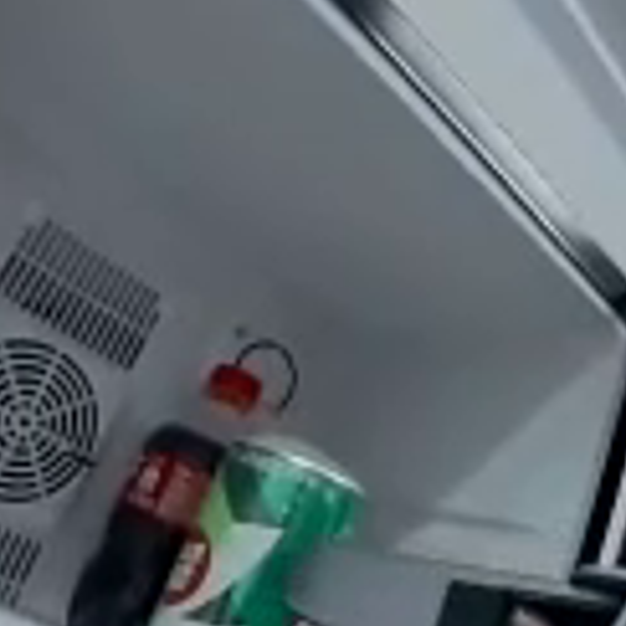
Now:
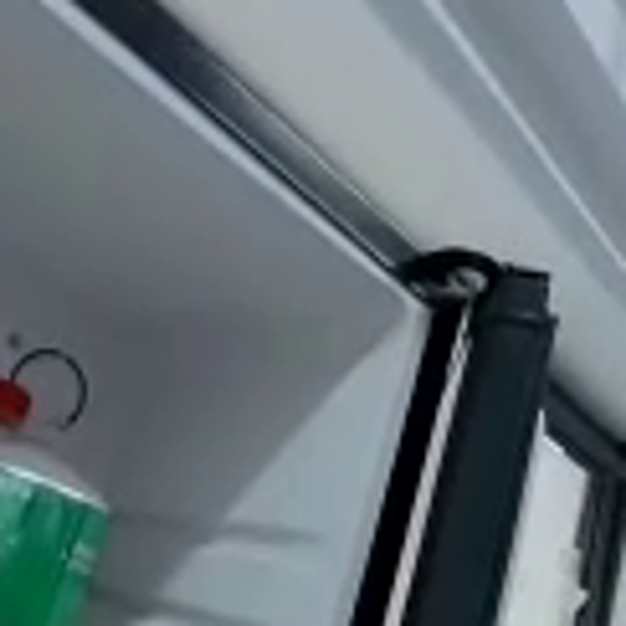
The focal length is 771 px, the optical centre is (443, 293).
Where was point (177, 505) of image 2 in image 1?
[401, 491]
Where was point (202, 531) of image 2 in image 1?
[421, 515]
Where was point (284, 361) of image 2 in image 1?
[497, 371]
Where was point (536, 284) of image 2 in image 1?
out of view
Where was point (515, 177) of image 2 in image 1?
out of view
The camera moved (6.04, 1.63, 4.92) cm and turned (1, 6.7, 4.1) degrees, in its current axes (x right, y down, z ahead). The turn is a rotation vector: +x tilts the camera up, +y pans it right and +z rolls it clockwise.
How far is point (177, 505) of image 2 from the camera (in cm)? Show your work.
Match in image 1: (401, 491)
Lens distortion: too large to triangulate
Depth: about 36.5 cm
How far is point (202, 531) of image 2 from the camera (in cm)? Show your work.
Match in image 1: (421, 515)
Lens distortion: too large to triangulate
Depth: about 34.4 cm
